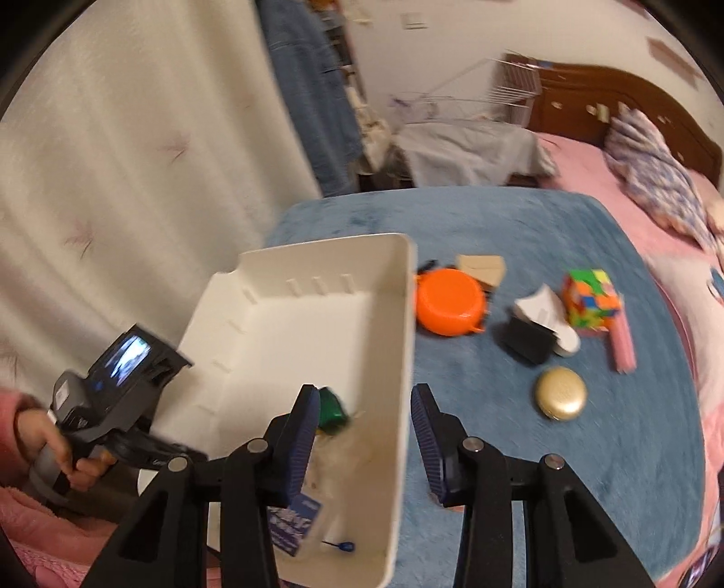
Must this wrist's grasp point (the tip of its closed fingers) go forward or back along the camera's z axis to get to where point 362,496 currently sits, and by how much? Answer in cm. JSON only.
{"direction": "forward", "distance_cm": 8.6}

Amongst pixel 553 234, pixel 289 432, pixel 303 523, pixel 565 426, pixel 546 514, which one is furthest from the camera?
pixel 553 234

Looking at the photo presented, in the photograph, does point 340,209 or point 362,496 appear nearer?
point 362,496

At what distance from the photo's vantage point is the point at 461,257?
329 mm

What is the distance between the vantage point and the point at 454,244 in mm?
380

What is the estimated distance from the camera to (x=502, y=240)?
36.6 centimetres

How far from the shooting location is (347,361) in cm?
30.1

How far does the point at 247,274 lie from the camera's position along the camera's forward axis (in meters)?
0.350

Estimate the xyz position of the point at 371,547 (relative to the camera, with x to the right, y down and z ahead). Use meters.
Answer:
(0.004, 0.200, 0.184)

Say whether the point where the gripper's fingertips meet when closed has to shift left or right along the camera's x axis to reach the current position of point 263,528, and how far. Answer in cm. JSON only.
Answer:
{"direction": "left", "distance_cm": 2.5}

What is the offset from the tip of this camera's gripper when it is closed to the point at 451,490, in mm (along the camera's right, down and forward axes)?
(22, 9, -68)

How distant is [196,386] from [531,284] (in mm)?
424

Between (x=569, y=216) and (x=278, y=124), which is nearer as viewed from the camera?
(x=569, y=216)

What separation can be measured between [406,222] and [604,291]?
12.27 inches

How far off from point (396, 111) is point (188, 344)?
1026 mm

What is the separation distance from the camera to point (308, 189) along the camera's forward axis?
56.9 cm

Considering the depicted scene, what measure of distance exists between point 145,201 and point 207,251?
0.488ft

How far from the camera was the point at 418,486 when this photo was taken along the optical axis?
0.213 meters

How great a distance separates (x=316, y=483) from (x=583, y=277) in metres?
0.350

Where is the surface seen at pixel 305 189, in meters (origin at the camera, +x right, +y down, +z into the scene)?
(-0.136, -0.288, 0.565)

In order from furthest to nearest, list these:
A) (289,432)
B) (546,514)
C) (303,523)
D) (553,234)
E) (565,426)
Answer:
1. (553,234)
2. (565,426)
3. (303,523)
4. (289,432)
5. (546,514)

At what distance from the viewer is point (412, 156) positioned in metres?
0.762

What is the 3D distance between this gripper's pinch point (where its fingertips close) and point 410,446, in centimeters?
14.1

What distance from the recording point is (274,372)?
311 mm

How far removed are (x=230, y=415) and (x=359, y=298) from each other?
21.5 cm

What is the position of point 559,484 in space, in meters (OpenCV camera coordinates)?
(0.052, 0.045, 0.052)
